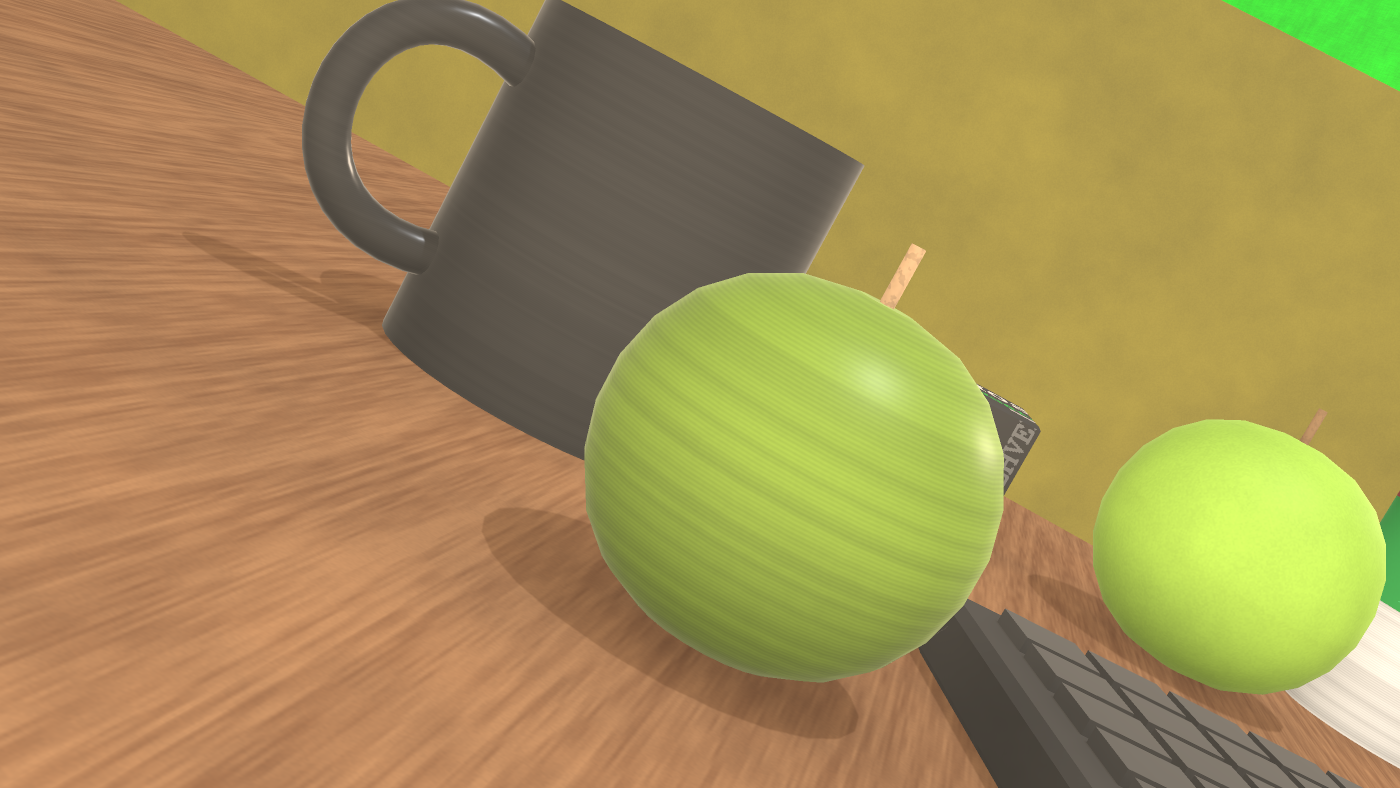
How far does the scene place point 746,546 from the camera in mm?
237

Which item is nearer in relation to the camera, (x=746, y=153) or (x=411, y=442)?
(x=411, y=442)

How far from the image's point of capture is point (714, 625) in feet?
0.81

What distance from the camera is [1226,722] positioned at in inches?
13.18

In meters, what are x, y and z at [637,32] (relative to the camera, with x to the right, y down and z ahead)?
(-0.033, -0.194, 0.917)

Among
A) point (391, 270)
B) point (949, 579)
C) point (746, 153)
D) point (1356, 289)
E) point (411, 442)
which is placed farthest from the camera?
point (1356, 289)

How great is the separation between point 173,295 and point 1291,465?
0.929 feet

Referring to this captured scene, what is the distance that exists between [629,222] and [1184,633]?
7.82 inches

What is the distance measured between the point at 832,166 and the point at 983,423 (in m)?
0.11

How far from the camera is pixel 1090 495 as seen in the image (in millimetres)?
894

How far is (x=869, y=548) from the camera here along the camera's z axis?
238 millimetres

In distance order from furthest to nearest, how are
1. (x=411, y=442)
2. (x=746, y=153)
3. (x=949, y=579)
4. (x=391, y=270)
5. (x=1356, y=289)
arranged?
1. (x=1356, y=289)
2. (x=391, y=270)
3. (x=746, y=153)
4. (x=411, y=442)
5. (x=949, y=579)

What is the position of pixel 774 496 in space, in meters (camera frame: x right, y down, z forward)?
(0.010, 0.014, 0.235)

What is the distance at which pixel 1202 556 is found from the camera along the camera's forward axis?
434 millimetres

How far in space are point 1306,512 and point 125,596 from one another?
0.33m

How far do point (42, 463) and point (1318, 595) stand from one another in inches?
12.94

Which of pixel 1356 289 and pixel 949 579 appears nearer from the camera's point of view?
pixel 949 579

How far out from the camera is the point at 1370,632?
51.4cm

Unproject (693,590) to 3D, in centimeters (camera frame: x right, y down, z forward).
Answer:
(-0.1, 2.8, 24.3)

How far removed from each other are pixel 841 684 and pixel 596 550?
47 millimetres

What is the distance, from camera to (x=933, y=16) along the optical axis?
0.89 meters

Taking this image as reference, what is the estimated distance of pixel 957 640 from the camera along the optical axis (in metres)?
0.32

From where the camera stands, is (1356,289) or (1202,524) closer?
(1202,524)
